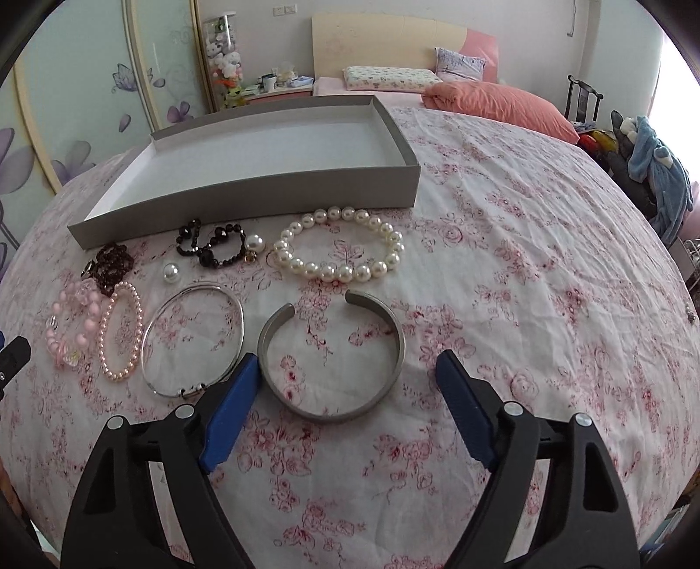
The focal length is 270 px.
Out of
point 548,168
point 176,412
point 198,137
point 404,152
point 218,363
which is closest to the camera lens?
point 176,412

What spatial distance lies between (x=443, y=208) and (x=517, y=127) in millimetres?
351

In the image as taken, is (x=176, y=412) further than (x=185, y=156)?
No

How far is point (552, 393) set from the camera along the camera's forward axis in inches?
4.02

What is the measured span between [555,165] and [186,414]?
442 millimetres

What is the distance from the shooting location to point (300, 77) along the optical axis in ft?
5.095

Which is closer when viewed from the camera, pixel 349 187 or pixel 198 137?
pixel 349 187

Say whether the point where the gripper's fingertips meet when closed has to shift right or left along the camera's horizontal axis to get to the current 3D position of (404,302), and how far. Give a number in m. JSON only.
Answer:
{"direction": "right", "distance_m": 0.027}

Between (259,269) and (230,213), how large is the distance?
0.178 ft

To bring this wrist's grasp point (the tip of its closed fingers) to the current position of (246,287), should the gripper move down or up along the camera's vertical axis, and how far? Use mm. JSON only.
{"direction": "up", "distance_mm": 34}

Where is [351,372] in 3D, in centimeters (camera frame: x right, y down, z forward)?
(0.1, 4.0, 11.8)

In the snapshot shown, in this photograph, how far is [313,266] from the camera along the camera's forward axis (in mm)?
146

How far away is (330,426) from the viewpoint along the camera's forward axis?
0.340 ft

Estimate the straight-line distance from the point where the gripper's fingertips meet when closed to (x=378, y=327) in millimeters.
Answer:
20

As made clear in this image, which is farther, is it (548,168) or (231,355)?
(548,168)

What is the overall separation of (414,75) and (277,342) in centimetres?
195.5

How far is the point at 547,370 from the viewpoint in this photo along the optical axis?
111 millimetres

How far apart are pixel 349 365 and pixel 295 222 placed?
0.320 ft

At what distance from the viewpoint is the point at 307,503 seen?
0.083 m

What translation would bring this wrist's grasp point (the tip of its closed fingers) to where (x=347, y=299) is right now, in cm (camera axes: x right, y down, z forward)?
(-0.2, -2.9, 1.0)

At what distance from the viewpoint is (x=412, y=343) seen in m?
0.126

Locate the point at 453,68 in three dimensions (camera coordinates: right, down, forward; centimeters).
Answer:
(77.2, -161.4, 142.2)

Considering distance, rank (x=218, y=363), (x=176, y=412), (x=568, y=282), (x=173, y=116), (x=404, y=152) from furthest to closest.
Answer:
1. (x=173, y=116)
2. (x=404, y=152)
3. (x=568, y=282)
4. (x=218, y=363)
5. (x=176, y=412)

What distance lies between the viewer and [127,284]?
145 mm

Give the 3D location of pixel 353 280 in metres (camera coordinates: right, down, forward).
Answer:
(0.002, -0.002, 0.149)

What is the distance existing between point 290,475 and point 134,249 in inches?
8.12

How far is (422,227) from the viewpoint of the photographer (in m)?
0.176
